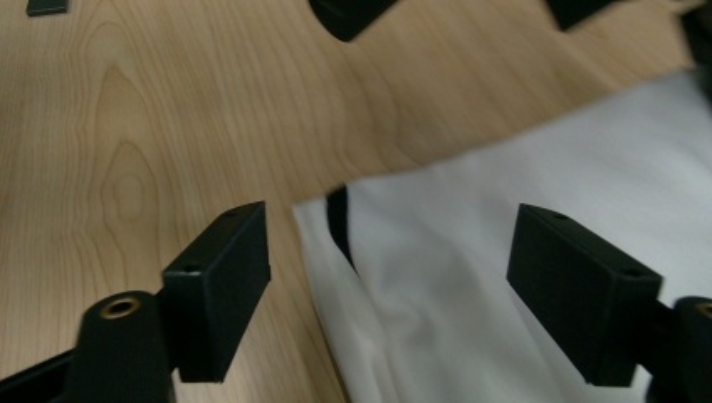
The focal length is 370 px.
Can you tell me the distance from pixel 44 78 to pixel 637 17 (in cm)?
35.7

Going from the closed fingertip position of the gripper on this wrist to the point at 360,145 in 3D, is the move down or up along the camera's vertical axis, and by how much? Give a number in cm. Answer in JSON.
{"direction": "up", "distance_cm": 3.3}

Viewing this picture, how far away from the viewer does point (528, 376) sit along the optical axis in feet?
0.404

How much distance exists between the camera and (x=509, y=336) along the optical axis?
0.128 m

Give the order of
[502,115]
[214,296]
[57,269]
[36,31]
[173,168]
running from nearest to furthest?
[214,296], [57,269], [173,168], [502,115], [36,31]

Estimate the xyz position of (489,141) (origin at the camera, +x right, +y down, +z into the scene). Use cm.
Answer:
(6.6, -2.9, 17.8)

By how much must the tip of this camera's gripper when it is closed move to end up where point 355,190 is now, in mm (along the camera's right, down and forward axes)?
(-9, -11, 48)

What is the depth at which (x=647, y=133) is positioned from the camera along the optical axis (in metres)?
0.186

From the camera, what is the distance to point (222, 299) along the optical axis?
0.227 ft

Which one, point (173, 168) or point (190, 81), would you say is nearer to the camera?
point (173, 168)

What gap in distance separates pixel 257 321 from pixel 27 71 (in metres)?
0.188

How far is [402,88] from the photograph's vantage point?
196 millimetres

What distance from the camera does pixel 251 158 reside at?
167 millimetres

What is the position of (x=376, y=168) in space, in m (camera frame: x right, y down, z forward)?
(0.010, -0.015, 0.167)

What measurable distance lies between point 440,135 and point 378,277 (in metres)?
0.080

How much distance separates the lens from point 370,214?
154mm

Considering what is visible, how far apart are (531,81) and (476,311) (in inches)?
5.52

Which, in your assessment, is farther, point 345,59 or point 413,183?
point 345,59

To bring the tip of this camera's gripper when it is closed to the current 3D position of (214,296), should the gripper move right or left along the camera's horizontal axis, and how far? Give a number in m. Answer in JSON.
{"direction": "left", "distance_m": 0.034}

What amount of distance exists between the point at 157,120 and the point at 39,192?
0.057 m

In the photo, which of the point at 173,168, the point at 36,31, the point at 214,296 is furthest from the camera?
the point at 36,31

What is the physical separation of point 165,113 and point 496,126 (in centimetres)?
16.5

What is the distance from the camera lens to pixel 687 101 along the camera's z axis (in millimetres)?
199

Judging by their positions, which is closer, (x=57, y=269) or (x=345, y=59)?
(x=57, y=269)

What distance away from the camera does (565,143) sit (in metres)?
0.180

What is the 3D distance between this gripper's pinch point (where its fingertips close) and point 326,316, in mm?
44

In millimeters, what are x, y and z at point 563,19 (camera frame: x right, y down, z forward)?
(57, -50, 100)
